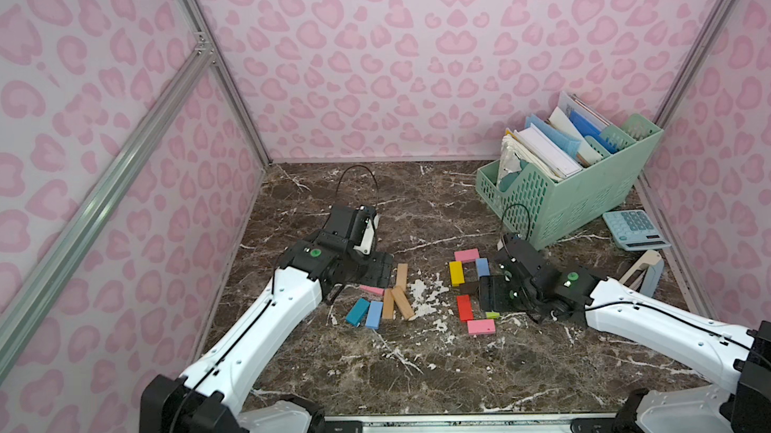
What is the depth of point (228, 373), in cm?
42.5
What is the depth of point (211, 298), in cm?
99.7
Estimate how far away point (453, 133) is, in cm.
121.3
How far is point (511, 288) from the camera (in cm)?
70.9
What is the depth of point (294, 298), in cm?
50.9
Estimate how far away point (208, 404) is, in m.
0.398
